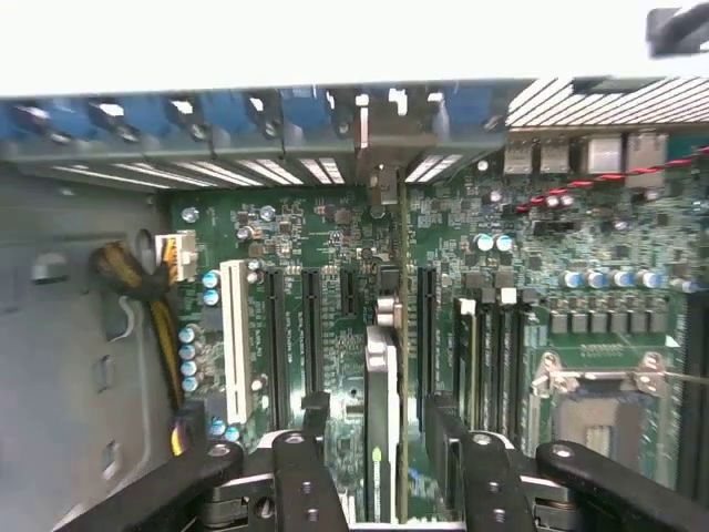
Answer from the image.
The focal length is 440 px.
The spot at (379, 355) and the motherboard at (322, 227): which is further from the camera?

motherboard

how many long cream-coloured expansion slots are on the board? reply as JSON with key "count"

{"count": 1}

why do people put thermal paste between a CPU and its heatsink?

It fills tiny air gaps so heat moves from the CPU to the heatsink more easily.

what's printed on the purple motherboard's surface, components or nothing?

The motherboard is green, not purple, and it's covered in components.

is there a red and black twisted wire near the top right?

Yes, a red and black twisted wire runs across the top right.

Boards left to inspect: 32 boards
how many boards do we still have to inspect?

There are 32 boards left to inspect.

